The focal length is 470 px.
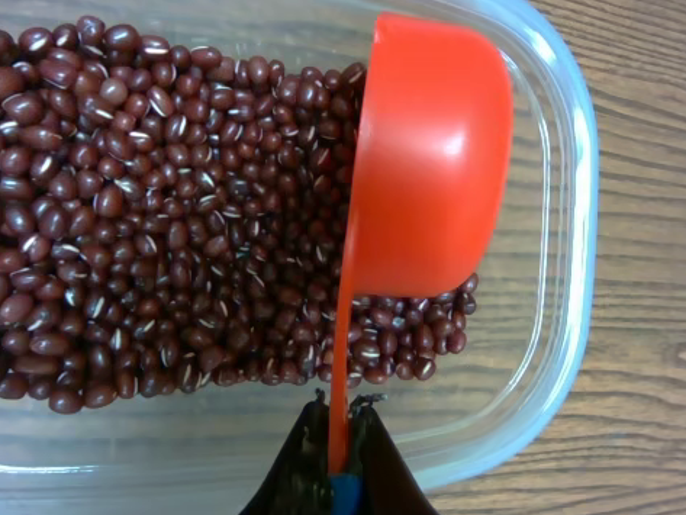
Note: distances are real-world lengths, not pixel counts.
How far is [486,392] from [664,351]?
104 mm

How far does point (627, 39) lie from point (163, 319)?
0.761 feet

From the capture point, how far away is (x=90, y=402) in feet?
0.37

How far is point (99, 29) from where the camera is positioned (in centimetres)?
11.1

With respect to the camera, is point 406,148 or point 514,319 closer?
point 406,148

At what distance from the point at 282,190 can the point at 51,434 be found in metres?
0.10

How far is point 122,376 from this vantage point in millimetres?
118

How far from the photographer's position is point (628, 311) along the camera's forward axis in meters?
0.22

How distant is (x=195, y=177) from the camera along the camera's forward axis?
127 mm

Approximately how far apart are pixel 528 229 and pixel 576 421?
0.297 ft

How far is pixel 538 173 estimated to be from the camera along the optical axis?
0.20 meters

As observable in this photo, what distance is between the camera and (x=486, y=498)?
0.20 metres

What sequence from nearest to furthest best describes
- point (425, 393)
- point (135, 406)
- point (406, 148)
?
point (406, 148) < point (135, 406) < point (425, 393)

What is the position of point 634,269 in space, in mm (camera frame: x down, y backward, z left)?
(5, -219, -138)

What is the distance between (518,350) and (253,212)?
0.13 m

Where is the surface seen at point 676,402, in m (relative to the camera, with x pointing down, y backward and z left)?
(0.072, -0.230, -0.166)

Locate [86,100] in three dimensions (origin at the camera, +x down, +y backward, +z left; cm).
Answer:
(-3.7, -11.2, 6.1)

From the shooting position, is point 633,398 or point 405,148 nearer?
point 405,148

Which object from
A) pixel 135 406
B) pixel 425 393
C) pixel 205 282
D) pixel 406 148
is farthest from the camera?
pixel 425 393

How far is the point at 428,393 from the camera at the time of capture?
0.611 ft

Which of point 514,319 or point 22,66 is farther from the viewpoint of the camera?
point 514,319

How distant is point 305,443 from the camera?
2.90 inches

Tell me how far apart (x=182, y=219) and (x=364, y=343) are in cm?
6.2
